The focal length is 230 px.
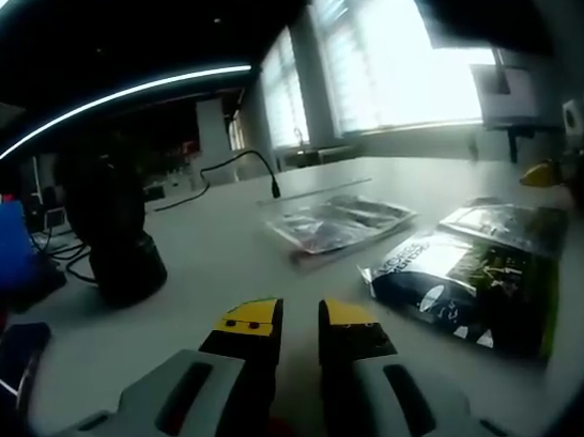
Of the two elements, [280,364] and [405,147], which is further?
[405,147]

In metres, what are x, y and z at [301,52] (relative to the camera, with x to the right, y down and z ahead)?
(0.109, -2.024, 2.228)

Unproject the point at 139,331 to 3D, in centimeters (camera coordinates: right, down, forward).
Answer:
(-13.2, 10.1, 14.5)

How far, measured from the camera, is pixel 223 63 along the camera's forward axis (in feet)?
10.182

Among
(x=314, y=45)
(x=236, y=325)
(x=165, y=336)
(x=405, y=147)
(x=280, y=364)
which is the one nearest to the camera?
(x=236, y=325)

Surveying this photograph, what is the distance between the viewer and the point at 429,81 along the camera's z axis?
103.9 cm

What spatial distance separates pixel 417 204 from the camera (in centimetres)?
32.5

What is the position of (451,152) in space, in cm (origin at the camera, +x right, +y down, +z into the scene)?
(97.7, -38.5, 108.0)

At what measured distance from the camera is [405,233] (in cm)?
24.1

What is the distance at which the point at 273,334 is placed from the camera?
0.276ft

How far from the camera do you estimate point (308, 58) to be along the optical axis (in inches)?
84.67

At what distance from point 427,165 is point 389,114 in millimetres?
1092

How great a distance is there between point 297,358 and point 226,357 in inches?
2.61

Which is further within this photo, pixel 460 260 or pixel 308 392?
pixel 460 260

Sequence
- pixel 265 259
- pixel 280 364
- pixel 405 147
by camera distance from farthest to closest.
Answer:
pixel 405 147 > pixel 265 259 > pixel 280 364

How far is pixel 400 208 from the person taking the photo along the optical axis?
302mm

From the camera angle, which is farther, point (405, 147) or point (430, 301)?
point (405, 147)

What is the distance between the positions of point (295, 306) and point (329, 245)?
0.098 m

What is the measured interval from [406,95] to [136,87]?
3885mm

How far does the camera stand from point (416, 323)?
113 millimetres

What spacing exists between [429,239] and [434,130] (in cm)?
134.4

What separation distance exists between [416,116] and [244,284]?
5.167 ft

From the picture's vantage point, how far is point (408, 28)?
95.2 cm
